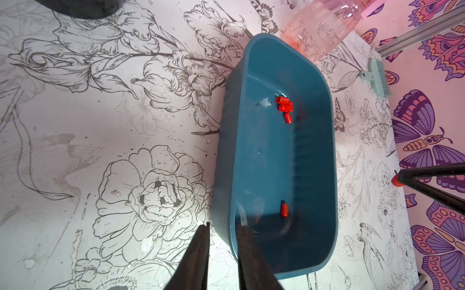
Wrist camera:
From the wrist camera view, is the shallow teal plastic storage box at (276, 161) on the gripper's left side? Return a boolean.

False

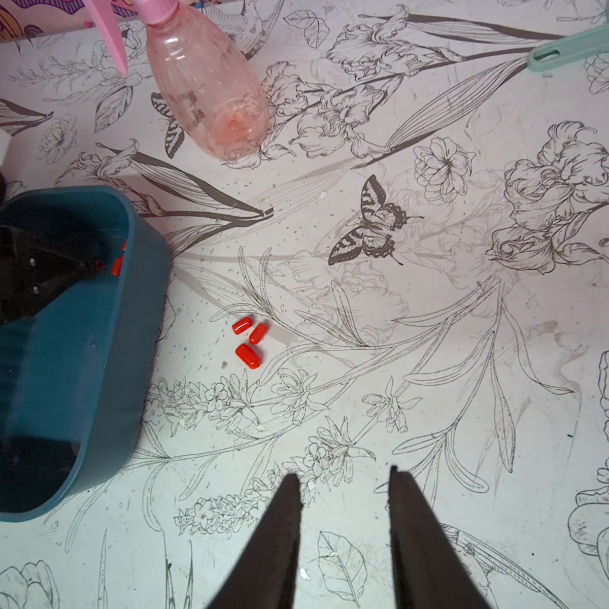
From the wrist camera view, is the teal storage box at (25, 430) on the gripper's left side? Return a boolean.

True

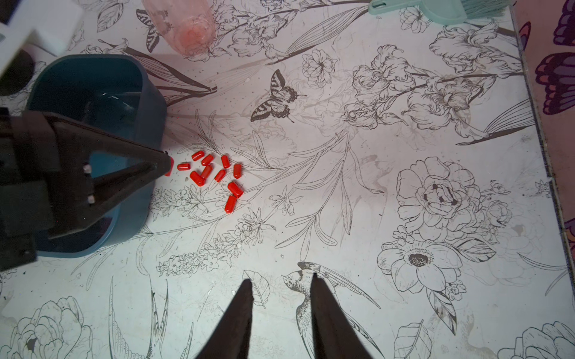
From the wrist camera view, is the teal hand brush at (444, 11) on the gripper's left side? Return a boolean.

False

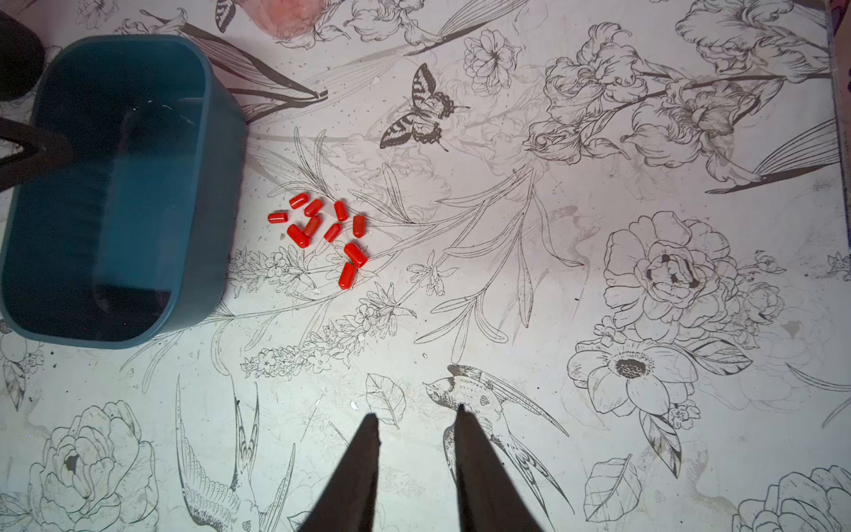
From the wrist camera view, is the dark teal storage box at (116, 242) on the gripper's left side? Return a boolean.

True

